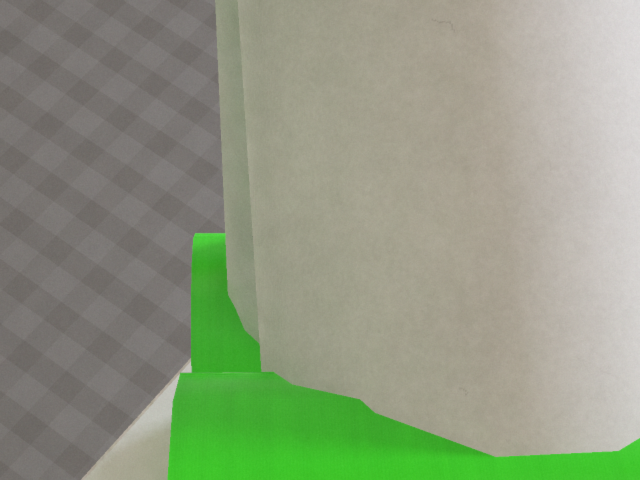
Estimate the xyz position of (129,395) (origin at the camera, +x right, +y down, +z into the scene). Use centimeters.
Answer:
(-19.7, 16.1, 188.6)

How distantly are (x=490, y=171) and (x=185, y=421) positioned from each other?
0.152 ft

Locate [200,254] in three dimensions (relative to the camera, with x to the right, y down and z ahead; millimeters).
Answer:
(-45, 5, 679)

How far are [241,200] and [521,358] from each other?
0.396 m

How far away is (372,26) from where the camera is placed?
0.225 m

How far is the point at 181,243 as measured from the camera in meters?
1.983

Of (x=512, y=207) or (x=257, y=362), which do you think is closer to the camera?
(x=512, y=207)

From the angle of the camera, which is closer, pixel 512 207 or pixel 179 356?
pixel 512 207

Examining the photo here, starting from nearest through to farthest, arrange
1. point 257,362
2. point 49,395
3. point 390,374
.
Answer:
point 390,374 < point 257,362 < point 49,395

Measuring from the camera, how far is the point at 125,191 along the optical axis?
6.617 feet

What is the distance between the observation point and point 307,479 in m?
0.203

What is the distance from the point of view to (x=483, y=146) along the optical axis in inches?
8.53

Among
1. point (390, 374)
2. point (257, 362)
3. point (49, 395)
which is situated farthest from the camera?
point (49, 395)

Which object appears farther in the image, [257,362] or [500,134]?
[257,362]

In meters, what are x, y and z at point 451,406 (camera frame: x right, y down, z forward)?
(0.015, 0.019, 0.210)

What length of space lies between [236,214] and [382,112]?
0.393 meters

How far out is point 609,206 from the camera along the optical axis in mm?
217

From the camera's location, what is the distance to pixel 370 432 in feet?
0.689

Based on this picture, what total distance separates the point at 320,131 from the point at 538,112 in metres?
0.028

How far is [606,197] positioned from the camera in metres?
0.217

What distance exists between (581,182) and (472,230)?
0.015 m

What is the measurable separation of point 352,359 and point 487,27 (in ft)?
0.142

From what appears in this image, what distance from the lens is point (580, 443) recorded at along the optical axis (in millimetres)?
207
